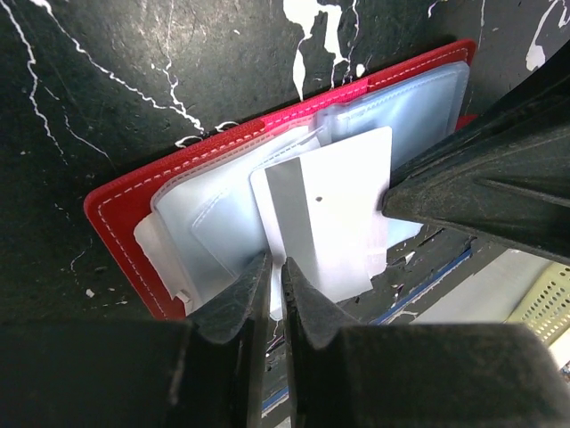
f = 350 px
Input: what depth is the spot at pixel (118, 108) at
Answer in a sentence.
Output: The camera is 8.8 centimeters from the spot at pixel (118, 108).
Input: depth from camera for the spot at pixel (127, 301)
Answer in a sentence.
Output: That's 12.6 centimeters.
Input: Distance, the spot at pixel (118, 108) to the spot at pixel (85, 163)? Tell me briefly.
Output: ~1.7 centimeters
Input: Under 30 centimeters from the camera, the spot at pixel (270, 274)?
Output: yes
